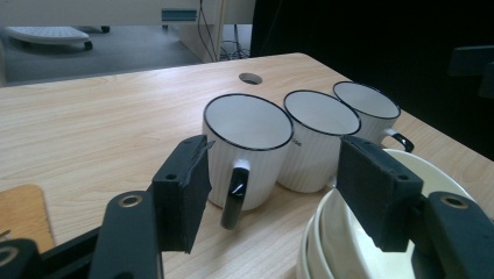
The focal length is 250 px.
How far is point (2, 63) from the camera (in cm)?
134.4
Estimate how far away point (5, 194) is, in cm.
23.2
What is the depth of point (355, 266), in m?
0.124
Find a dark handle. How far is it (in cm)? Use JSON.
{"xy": [235, 195], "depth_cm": 18.8}
